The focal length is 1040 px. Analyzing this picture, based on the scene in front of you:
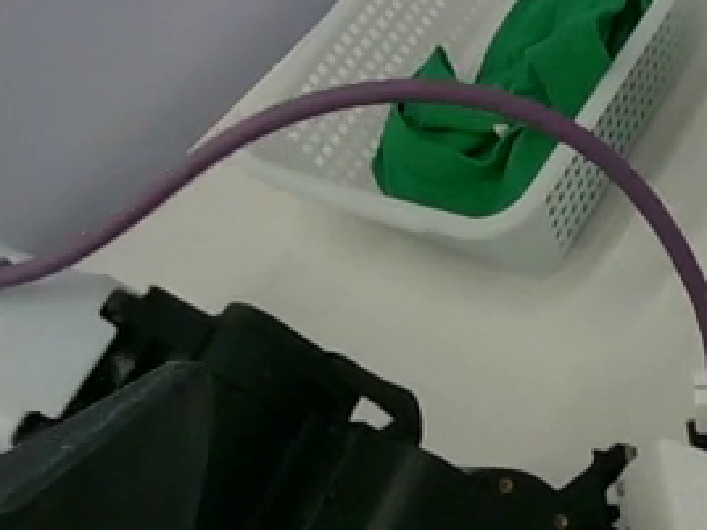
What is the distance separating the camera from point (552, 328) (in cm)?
63.9

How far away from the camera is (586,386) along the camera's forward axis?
0.602m

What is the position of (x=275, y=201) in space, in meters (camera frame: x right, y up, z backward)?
(-0.060, 0.051, -0.846)

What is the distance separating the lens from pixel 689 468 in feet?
1.105

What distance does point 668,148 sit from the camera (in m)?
0.678

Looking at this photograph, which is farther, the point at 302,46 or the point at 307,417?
the point at 302,46

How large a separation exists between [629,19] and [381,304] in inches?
10.04

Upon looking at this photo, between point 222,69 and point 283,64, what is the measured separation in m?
0.093

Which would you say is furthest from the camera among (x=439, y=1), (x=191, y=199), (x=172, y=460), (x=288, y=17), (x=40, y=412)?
(x=288, y=17)

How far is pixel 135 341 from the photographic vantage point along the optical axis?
13.35 inches

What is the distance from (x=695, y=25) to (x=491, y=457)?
0.336 meters

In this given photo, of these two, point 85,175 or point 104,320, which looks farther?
point 85,175

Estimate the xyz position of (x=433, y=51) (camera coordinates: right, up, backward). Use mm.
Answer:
(65, 172, -827)

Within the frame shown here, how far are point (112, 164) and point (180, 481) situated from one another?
0.864 meters

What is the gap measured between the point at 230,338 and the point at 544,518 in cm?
11.5

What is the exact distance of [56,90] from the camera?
3.002ft

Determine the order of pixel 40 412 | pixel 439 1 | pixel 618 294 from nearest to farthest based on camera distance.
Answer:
pixel 40 412 < pixel 618 294 < pixel 439 1

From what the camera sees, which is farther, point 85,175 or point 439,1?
point 85,175

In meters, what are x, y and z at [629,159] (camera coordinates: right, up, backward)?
(0.189, 0.072, -0.690)

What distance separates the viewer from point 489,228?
57.1cm

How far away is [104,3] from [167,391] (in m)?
0.828

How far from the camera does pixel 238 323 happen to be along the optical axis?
1.145ft

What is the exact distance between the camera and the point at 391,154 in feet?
2.452
